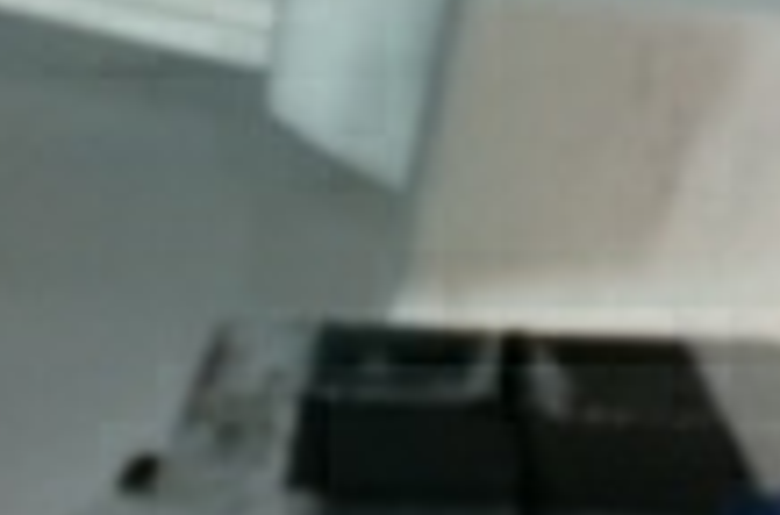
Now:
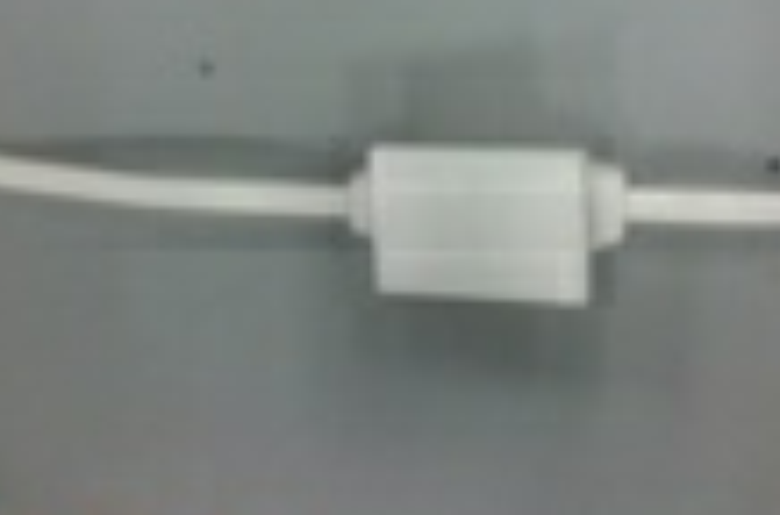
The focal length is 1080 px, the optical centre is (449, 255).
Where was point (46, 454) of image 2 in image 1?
out of view
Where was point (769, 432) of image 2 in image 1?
out of view
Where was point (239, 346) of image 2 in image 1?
out of view
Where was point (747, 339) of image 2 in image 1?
out of view
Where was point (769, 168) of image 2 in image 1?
out of view
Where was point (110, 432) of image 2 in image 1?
out of view
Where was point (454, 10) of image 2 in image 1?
out of view
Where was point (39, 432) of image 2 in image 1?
out of view
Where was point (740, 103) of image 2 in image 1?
out of view
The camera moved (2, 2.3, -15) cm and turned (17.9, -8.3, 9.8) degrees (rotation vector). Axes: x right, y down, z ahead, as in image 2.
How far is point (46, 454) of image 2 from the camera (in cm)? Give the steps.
In image 1: out of view, so can't triangulate
Estimated depth ≈ 26.5 cm
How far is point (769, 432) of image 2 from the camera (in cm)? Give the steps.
In image 1: out of view, so can't triangulate
Estimated depth ≈ 24.6 cm
